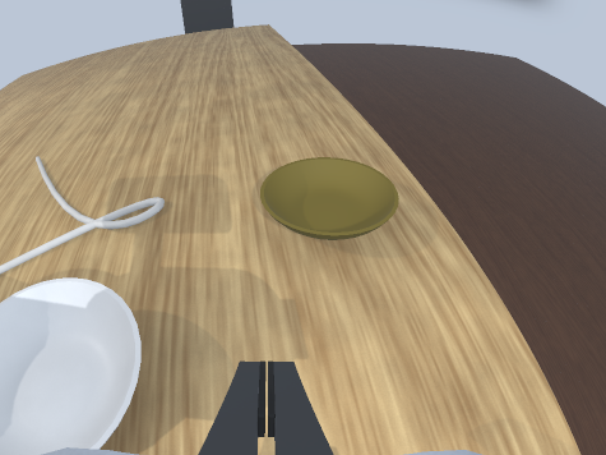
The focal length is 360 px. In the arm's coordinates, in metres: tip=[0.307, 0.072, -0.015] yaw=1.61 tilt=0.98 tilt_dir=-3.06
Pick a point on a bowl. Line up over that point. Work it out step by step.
Bowl: pixel (42, 375)
Spot straight below the gripper: (274, 432)
Offset right in the picture ≈ -0.135 m
Offset up in the picture ≈ 0.023 m
Picture right, in the arm's axes = (cos(yaw), sin(yaw)) = (cos(1.61), sin(1.61)) = (-0.039, 0.999)
Picture up, in the arm's axes = (-sin(yaw), cos(yaw)) = (-0.999, -0.039)
Move = offset right × picture right + offset up × picture up = -0.135 × (-0.039, 0.999) + 0.023 × (-0.999, -0.039) = (-0.018, -0.136) m
Goal = tip + move = (0.307, 0.072) + (-0.018, -0.136) = (0.289, -0.064) m
Distance to move = √((-0.018)² + (-0.136)²) = 0.137 m
Lined up already (within 0.02 m)? 0.137 ≥ 0.02, so no
